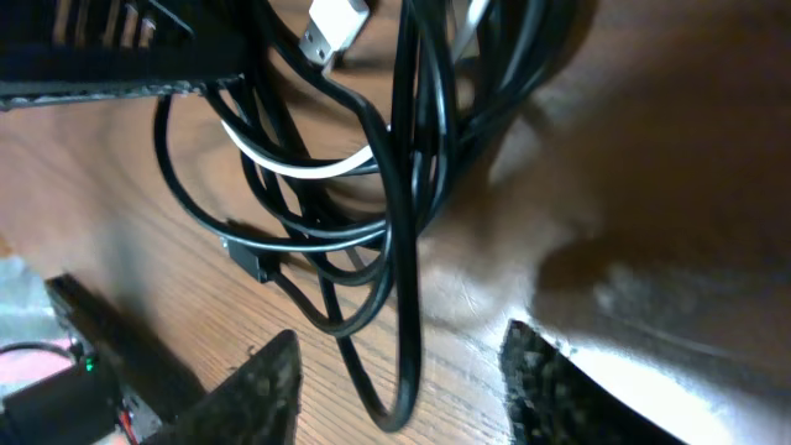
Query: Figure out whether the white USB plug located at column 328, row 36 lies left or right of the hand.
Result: Left.
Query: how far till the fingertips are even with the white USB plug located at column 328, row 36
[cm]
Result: 5.5 centimetres.
